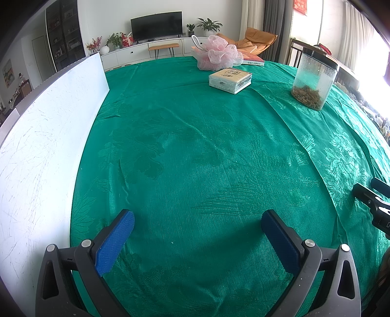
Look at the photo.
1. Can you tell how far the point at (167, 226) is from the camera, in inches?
About 4.2 in.
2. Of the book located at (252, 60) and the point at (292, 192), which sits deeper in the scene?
The book located at (252, 60).
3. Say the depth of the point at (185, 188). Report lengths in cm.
About 12.7 cm.
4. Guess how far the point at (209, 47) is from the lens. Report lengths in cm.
About 25.3 cm.
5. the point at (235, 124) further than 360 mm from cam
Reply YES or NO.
NO.
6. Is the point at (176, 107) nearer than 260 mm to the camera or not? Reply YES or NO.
YES.
